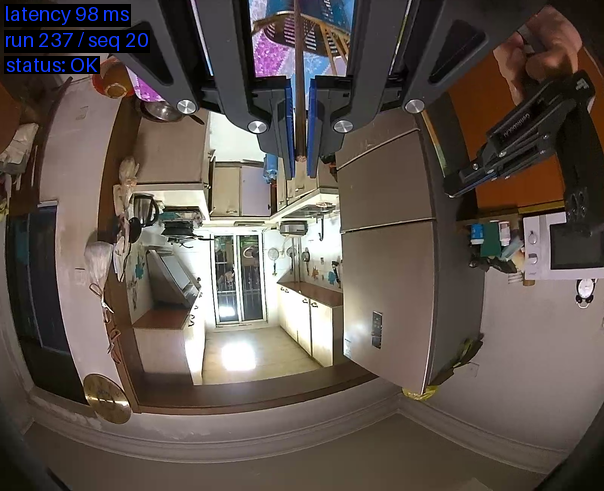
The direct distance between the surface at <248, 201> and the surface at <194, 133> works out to 1.56 m.
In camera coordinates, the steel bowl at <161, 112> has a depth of 1.15 m.
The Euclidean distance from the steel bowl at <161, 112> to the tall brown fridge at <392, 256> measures 1.56 m.
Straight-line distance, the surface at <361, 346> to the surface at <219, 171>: 2.59 m.
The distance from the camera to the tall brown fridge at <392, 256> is 0.88 m.
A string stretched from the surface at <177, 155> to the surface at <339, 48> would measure 1.33 m.
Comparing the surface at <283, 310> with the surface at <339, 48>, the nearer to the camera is the surface at <339, 48>.
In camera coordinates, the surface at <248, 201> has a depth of 2.87 m.
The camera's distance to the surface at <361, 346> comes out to 1.03 m.
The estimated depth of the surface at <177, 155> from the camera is 1.28 m.
